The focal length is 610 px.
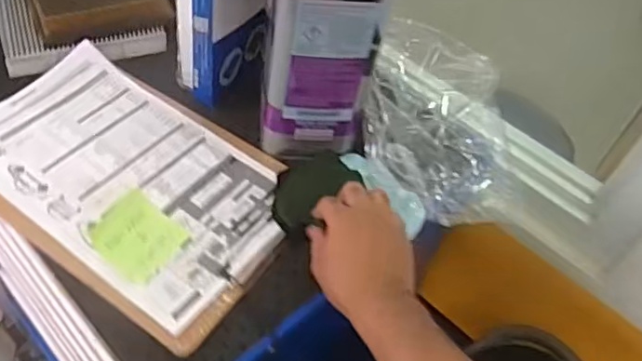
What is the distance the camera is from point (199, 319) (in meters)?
0.531

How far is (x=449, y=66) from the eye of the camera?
723 millimetres

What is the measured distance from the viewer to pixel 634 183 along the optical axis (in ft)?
2.285

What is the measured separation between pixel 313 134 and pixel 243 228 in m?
0.128

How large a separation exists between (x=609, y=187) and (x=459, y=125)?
18.4cm

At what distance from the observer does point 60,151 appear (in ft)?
2.075

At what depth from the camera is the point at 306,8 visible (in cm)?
53.1

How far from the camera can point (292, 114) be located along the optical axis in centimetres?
62.9

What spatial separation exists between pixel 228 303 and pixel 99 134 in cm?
25.5

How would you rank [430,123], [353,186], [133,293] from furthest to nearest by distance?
[430,123] → [353,186] → [133,293]

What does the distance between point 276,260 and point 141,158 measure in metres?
0.187

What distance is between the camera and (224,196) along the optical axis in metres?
0.628

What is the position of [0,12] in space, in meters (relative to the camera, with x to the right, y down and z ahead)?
(-0.421, -0.221, 0.751)

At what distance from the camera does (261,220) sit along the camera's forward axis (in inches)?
24.25

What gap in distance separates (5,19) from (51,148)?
23.8 centimetres

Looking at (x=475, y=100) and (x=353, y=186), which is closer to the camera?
(x=353, y=186)

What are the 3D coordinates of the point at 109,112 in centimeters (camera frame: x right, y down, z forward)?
(-24.5, -7.9, 67.9)

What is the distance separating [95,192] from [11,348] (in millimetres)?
1013

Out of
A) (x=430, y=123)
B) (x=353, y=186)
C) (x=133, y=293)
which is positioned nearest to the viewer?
(x=133, y=293)

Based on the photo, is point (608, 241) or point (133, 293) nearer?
point (133, 293)

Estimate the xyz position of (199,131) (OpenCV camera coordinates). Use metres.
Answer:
(-0.139, -0.056, 0.682)

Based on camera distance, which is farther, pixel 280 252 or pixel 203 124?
pixel 203 124

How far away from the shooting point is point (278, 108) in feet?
2.042
